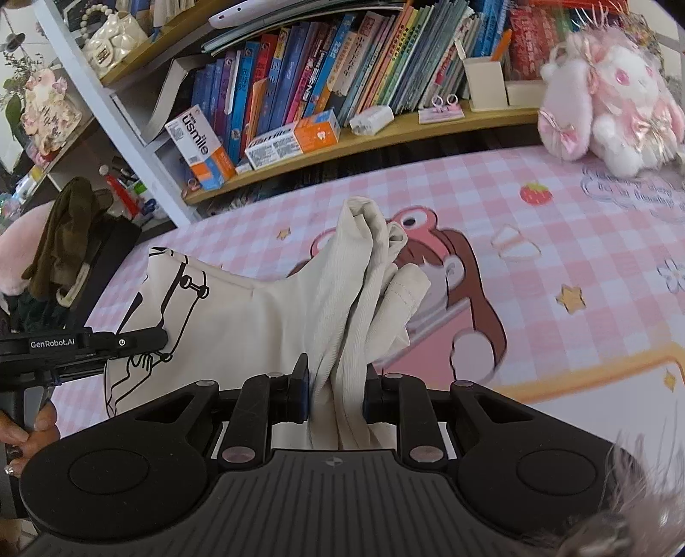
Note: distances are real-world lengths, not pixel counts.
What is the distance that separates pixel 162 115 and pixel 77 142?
0.286 metres

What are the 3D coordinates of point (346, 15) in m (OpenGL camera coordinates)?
(0.018, 0.365, -0.319)

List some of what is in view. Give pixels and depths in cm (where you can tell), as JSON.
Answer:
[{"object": "cream garment", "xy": [256, 326]}, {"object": "pink plush toy", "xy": [607, 103]}, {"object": "pink checked desk", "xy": [556, 206], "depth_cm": 26.0}, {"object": "wooden bookshelf", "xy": [388, 132], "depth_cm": 40.5}]

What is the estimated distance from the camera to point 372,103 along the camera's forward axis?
1.405ft

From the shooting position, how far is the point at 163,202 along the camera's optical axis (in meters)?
0.523

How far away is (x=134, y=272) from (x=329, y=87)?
47.6 cm

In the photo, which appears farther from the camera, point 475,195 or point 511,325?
point 475,195

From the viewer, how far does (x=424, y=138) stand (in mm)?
423

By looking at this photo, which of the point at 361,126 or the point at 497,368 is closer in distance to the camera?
the point at 497,368

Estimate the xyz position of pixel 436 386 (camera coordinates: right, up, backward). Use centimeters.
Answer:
(7.1, -6.9, -20.3)

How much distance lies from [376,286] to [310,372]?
41mm

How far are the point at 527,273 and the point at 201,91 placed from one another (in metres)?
0.543

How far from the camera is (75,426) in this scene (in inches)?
12.17

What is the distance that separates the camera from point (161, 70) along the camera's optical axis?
439mm

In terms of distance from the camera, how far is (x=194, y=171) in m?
0.482

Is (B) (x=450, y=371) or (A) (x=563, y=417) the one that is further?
(B) (x=450, y=371)

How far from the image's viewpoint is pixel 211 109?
0.462 meters

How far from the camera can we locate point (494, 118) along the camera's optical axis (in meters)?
0.342
